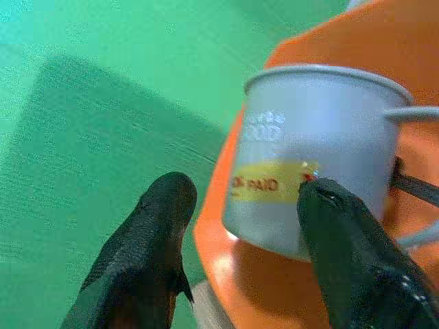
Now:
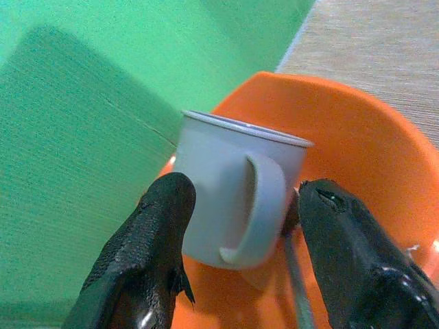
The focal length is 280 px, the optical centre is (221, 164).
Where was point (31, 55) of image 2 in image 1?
[47, 90]
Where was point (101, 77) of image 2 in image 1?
[122, 100]
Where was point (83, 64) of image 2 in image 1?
[100, 90]
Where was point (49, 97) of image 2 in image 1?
[71, 130]
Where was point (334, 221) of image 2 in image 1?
on the gripper
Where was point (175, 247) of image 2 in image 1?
on the gripper
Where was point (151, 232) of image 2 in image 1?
on the gripper
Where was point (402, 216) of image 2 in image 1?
out of view
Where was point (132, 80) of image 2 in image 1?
[155, 98]
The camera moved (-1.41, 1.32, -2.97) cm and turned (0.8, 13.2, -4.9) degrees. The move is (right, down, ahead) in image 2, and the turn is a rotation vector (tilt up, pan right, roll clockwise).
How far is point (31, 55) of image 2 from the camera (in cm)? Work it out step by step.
Match in image 1: (47, 90)
Lens distortion: small
Corrected for the turn = (47, 90) rotated by (-0.8, -13.2, 4.9) degrees = (-49, 60)
Shift in x = -49 - 31 = -80 px
Pixels from centre = -49 - 221 = -270 px
Depth = (focal length × move right - pixels from centre × move ahead) / shift = (280 × (-1.41) - (-270) × (-2.97)) / (-80) = (-394.8 - 801.9) / (-80) = -1196.7 / (-80) = 15.0 cm
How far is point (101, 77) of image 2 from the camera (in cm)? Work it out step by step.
Match in image 1: (122, 100)
Lens distortion: small
Corrected for the turn = (122, 100) rotated by (-0.8, -13.2, 4.9) degrees = (49, 85)
Shift in x = 49 - 101 = -52 px
Pixels from centre = 49 - 221 = -172 px
Depth = (focal length × move right - pixels from centre × move ahead) / shift = (280 × (-1.41) - (-172) × (-2.97)) / (-52) = (-394.8 - 510.84) / (-52) = -905.64 / (-52) = 17.4 cm
